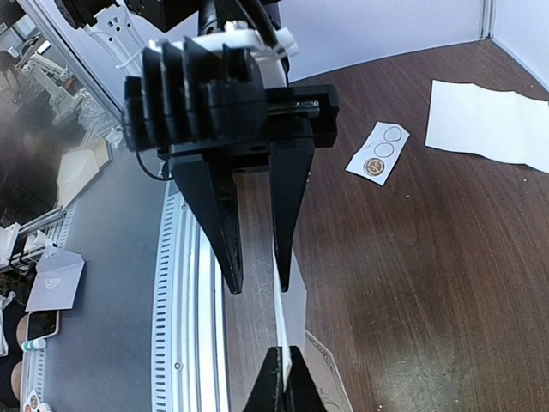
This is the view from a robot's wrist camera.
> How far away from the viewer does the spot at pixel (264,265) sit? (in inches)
Roughly 15.9in
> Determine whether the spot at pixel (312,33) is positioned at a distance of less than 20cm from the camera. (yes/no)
No
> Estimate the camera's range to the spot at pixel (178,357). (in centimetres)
Roughly 36.2cm
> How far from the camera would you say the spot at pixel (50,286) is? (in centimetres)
Roughly 50.4cm
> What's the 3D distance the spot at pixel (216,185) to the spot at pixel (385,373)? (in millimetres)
Roughly 289mm
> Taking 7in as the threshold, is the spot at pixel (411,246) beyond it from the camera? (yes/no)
Yes
